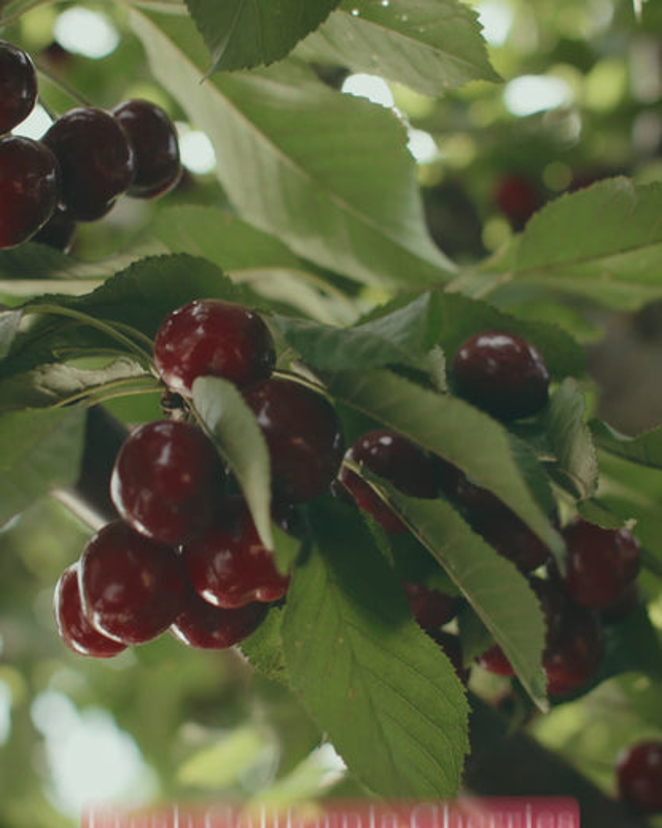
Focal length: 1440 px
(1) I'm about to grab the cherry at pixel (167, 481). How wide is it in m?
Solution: 0.023
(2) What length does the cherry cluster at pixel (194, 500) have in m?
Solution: 0.068
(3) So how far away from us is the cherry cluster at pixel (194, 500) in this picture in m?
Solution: 0.261
